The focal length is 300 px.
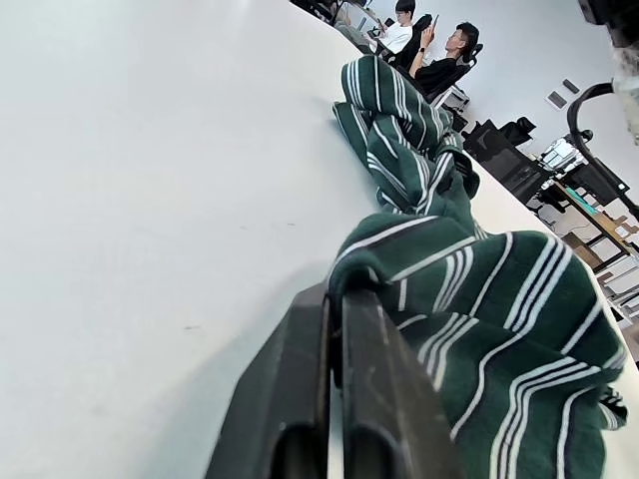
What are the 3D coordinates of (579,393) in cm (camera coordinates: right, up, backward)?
(11.7, -6.2, -13.9)

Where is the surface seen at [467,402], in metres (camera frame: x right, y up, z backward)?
(0.053, -0.054, -0.114)

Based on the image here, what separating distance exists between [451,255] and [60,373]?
0.405 ft

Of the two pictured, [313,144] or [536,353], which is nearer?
[536,353]

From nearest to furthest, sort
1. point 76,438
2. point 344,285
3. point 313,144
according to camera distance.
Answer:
point 76,438 < point 344,285 < point 313,144

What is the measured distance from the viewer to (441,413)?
59 mm

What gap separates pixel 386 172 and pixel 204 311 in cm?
16.5

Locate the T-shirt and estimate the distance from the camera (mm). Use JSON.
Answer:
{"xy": [478, 329], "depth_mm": 127}

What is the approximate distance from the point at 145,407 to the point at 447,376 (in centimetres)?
9.9

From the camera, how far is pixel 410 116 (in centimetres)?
26.3

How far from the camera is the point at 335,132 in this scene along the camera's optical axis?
279 mm

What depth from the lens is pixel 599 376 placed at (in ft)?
0.456

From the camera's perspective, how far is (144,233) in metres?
0.105

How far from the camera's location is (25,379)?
0.213ft

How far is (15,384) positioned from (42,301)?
0.022 meters

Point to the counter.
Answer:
[130, 200]

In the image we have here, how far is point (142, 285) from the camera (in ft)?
0.306

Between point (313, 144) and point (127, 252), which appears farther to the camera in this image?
point (313, 144)

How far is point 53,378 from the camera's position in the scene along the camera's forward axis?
6.8cm
